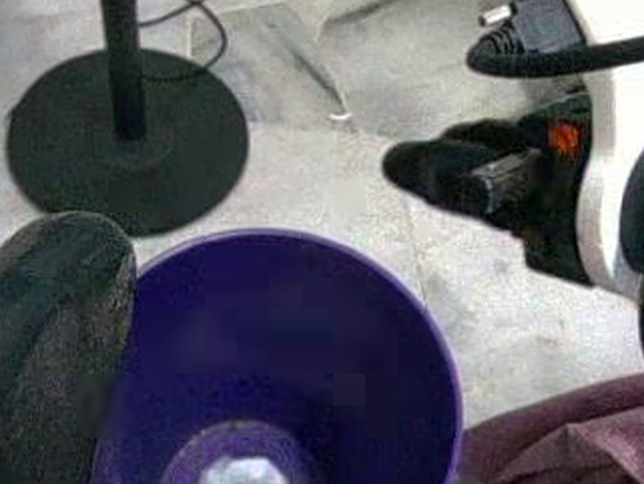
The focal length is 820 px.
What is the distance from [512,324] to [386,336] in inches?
13.04

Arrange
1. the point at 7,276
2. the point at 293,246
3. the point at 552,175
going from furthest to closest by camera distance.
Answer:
1. the point at 293,246
2. the point at 552,175
3. the point at 7,276

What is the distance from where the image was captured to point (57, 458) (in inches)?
3.08

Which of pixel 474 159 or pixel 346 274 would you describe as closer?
pixel 474 159

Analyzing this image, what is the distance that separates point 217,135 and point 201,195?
90 millimetres

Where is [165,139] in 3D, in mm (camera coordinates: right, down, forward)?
(-190, -124, 987)

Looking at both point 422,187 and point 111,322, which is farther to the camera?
point 422,187

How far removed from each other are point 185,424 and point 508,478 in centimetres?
30.9

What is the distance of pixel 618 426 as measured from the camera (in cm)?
58.9

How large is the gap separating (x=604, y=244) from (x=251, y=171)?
781mm

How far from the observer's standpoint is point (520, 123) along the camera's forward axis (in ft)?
0.890

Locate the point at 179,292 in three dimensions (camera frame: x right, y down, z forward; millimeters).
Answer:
(-113, 39, 647)

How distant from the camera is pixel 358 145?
41.36 inches

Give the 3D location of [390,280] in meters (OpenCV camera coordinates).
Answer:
(0.051, 0.029, 0.622)

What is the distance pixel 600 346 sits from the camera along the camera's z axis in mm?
956

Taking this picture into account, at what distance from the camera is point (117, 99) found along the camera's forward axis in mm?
924

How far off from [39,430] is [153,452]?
728 mm

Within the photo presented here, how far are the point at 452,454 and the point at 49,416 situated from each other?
0.534m

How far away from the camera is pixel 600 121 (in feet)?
0.781

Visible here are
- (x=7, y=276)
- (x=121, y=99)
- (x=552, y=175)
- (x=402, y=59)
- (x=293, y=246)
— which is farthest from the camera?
(x=402, y=59)

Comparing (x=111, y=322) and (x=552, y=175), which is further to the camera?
(x=552, y=175)

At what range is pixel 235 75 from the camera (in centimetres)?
107.8

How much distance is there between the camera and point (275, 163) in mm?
1014
